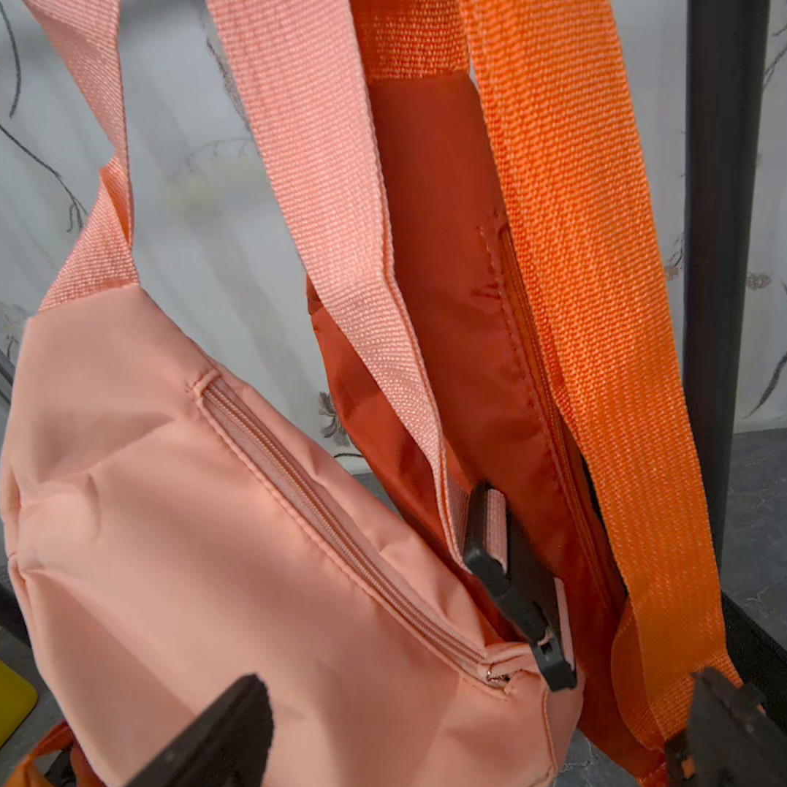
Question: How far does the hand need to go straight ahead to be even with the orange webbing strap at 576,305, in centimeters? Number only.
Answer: 5.8

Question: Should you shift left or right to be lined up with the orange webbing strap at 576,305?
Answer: right

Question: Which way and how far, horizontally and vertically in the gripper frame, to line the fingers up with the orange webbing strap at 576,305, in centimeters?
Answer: 2.5 right; 5.8 up

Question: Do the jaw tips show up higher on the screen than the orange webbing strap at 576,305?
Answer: no

